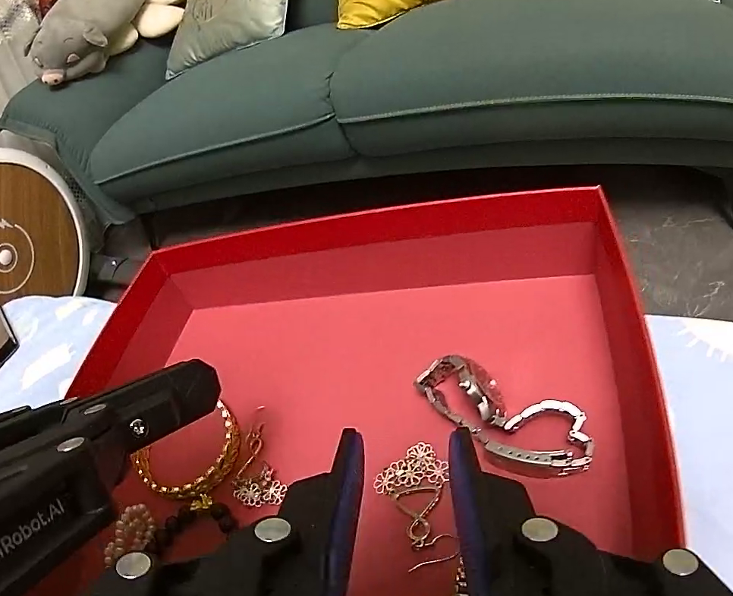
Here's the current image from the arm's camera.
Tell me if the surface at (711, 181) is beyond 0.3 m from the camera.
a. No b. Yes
b. Yes
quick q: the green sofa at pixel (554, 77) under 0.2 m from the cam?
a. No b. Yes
a. No
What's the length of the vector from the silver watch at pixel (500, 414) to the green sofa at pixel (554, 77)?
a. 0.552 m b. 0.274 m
a. 0.552 m
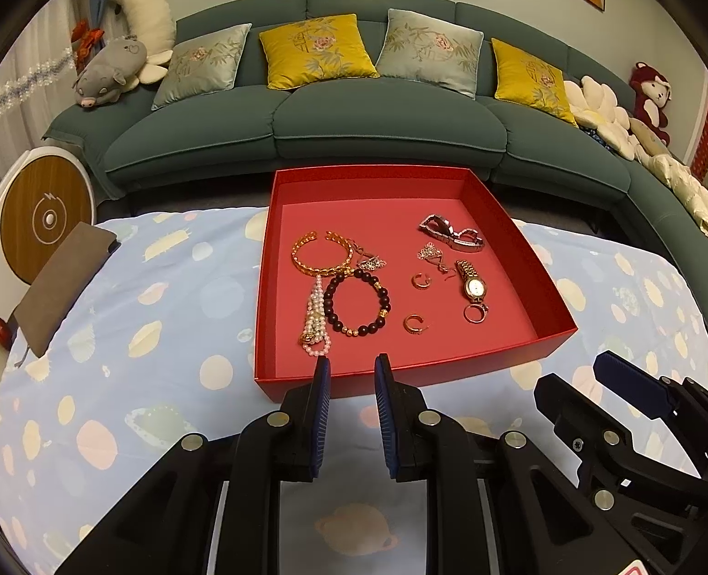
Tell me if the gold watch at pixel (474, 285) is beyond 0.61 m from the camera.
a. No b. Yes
a. No
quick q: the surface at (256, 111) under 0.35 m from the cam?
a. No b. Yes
a. No
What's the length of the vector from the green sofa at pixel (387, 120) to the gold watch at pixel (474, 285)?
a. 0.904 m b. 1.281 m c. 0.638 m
c. 0.638 m
